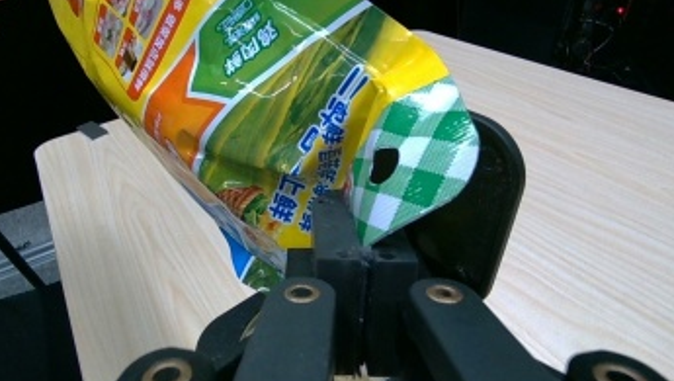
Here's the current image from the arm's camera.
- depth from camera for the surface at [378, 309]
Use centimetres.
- Approximately 8.2 cm.
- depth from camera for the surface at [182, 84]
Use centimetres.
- 13.7 cm.
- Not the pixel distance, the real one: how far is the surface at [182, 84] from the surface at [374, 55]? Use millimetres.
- ~70 mm
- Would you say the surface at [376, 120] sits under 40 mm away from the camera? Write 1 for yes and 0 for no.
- 0
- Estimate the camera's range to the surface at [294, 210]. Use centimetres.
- That's 13.4 cm.
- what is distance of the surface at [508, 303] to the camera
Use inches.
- Estimated at 10.8 in.
